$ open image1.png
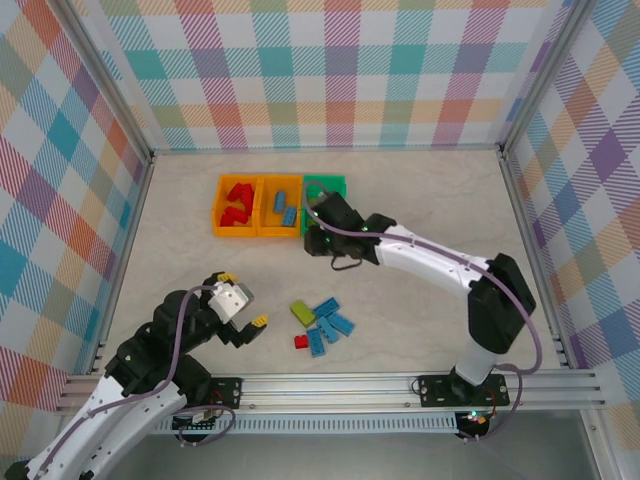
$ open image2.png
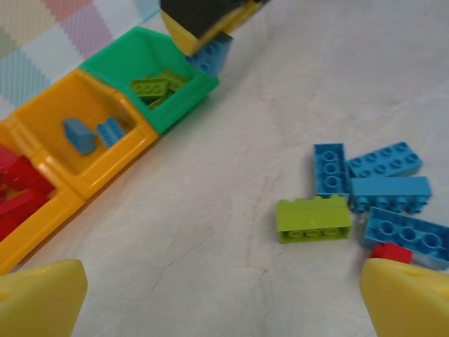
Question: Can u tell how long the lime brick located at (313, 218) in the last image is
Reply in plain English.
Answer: About 0.064 m, I think.

